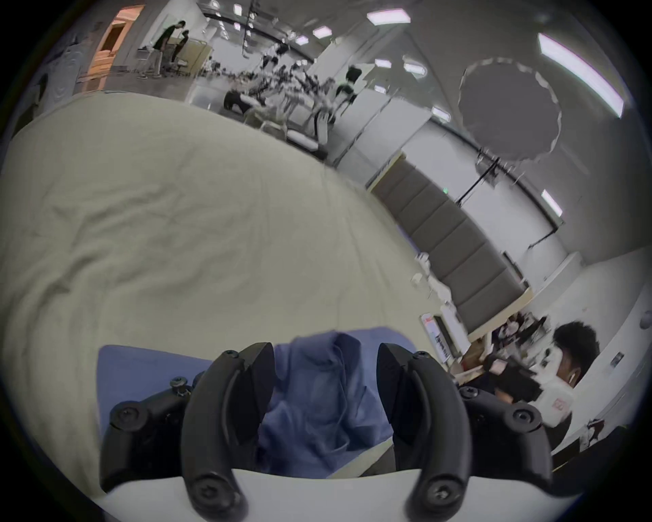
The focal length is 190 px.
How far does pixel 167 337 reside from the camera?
0.127m

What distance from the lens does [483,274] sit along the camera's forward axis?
2.342 feet

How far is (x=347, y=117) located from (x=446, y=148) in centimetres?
546.0

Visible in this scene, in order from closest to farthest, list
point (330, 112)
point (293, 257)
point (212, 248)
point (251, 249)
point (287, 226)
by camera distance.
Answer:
1. point (212, 248)
2. point (251, 249)
3. point (293, 257)
4. point (287, 226)
5. point (330, 112)

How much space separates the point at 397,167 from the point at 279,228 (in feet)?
3.781

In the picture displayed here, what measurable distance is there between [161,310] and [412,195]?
1229 millimetres

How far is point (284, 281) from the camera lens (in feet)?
0.885

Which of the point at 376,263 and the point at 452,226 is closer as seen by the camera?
the point at 376,263

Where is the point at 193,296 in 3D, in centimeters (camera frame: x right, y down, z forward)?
(-13.8, 3.6, 16.9)

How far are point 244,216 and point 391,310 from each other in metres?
0.356

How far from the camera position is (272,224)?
33.9 cm

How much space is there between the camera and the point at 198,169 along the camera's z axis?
0.974 ft

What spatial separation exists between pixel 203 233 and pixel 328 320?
215 mm

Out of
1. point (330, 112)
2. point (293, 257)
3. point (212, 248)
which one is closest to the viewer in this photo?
point (212, 248)

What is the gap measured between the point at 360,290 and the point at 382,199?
3.340 feet

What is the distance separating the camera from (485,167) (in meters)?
4.645

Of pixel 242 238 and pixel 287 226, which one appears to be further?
pixel 287 226

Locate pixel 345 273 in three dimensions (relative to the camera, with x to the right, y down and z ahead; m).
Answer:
(0.039, 0.023, 0.389)

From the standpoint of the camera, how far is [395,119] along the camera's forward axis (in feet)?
7.935

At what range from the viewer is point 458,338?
583mm

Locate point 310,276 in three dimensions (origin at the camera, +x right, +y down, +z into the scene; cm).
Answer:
(-2.5, 2.3, 31.5)

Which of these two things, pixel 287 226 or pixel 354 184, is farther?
pixel 354 184

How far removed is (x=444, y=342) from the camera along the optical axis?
19.12 inches
